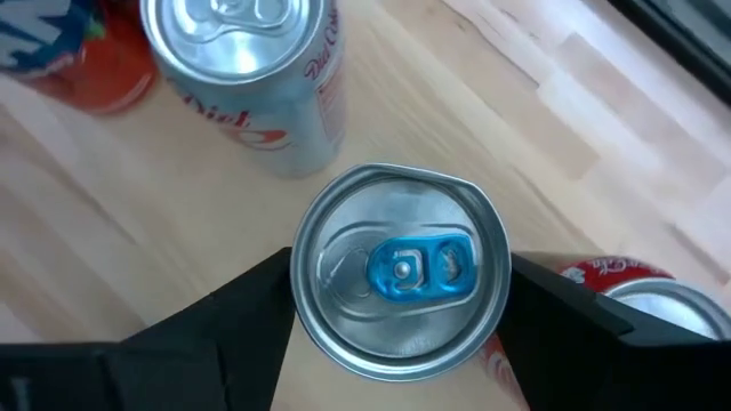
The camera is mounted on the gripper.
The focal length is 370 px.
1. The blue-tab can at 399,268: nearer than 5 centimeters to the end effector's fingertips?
Yep.
